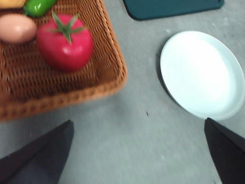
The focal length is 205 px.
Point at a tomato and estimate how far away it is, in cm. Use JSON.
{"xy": [64, 47], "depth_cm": 27.8}
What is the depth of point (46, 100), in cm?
26.1
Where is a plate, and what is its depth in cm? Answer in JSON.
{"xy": [203, 75], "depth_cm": 42.6}
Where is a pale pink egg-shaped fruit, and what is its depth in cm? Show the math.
Position in the image: (14, 28)
Endpoints: (14, 13), (14, 43)
Size in pixels = 43 - 13 = 30 px
Actual size ~ 4.3 cm
Distance = focal length * actual size / size in pixels = 205 * 4.3 / 30 = 29.4 cm
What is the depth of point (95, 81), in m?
0.347
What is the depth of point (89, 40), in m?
0.299
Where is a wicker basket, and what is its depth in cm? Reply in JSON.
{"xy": [107, 40], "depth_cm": 32.5}
